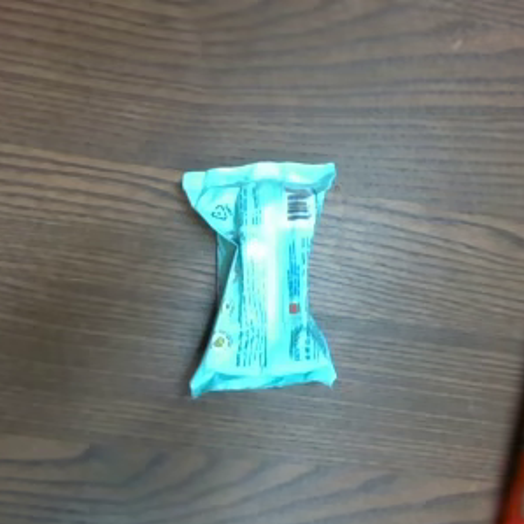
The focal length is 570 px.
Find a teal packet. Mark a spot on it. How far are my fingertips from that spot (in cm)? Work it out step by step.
Where the fingertips would meet: pixel (254, 518), depth ≈ 9.5 cm
Teal packet: pixel (260, 200), depth ≈ 30.3 cm
Forward = object depth − fingertip depth = 30.3 − 9.5 = 20.8 cm
Right of the fingertips ≈ 0.1 cm
Down from the fingertips ≈ -9.5 cm
Distance = √(forward² + right² + down²) = √(20.8² + 0.1² + (-9.5)²) = 22.9 cm
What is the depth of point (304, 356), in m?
0.31
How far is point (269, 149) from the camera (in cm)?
33.5
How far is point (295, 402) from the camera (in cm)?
34.0
